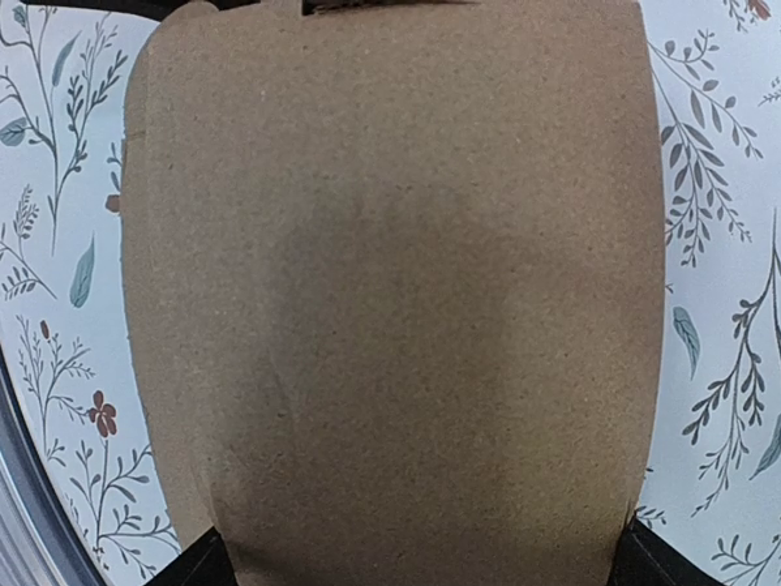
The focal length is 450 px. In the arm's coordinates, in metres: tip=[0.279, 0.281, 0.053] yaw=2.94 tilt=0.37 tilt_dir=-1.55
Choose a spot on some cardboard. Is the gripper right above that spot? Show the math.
Cardboard: at (393, 212)
Spot straight below the gripper: (424, 540)
Gap right in the image ≈ -0.002 m
Gap up in the image ≈ 0.070 m
Image right, in the arm's axes = (cos(yaw), sin(yaw)) = (cos(2.94), sin(2.94)) = (-0.980, 0.200)
Image up, in the arm's axes = (-sin(yaw), cos(yaw)) = (-0.200, -0.980)
Move = gap right × image right + gap up × image up = -0.002 × (-0.980, 0.200) + 0.070 × (-0.200, -0.980) = (-0.012, -0.069) m
Target = tip + move = (0.279, 0.281) + (-0.012, -0.069) = (0.267, 0.212) m
Length of the move = √((-0.012)² + (-0.069)²) = 0.070 m
Lined up (within 0.02 m)? 0.070 ≥ 0.02, so no
